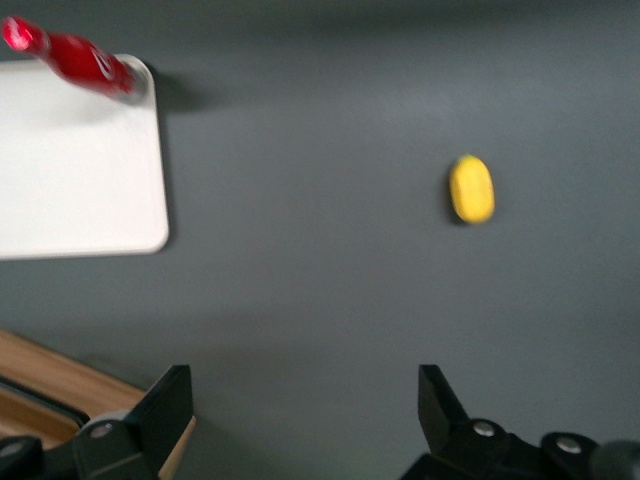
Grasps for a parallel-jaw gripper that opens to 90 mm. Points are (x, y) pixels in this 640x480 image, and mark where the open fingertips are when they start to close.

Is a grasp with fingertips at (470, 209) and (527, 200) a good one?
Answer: No

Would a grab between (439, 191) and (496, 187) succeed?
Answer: Yes

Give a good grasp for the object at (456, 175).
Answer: [[438, 199], [497, 185]]

